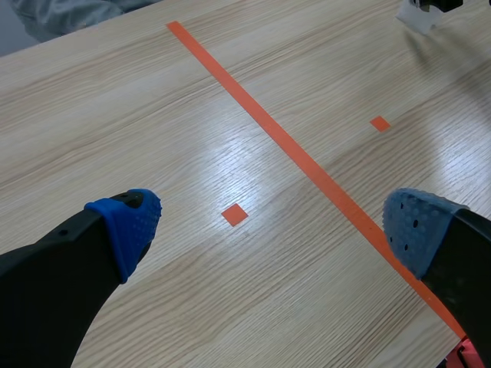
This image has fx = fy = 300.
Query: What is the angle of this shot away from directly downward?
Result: About 28 degrees
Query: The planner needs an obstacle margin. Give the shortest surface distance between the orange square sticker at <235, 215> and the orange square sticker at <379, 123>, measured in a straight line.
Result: About 19 cm
